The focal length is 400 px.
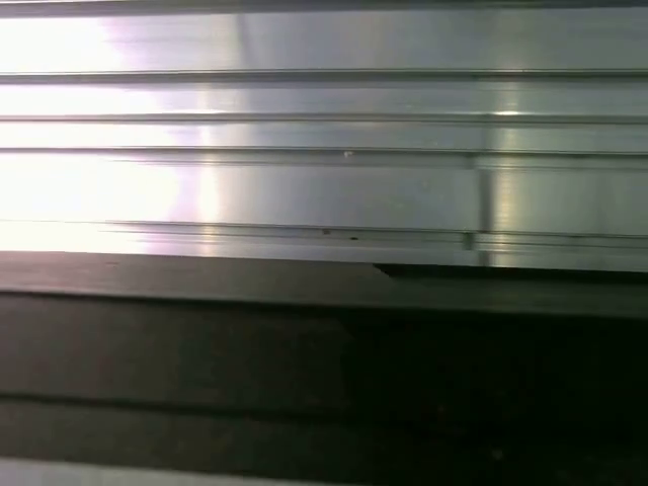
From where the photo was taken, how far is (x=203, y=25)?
0.187 meters

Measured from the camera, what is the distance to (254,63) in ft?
0.617

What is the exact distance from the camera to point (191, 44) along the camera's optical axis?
188mm

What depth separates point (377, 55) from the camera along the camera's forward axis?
184 mm

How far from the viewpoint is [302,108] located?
0.627 ft

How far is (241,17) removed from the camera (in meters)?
0.185

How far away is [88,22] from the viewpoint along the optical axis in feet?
0.621

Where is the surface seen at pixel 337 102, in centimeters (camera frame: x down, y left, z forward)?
(-6.9, -0.6, 18.9)

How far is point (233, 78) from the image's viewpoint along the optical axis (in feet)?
0.624

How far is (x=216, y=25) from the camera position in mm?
186

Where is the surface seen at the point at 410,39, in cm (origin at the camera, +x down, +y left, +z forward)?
(-9.5, -3.9, 18.1)
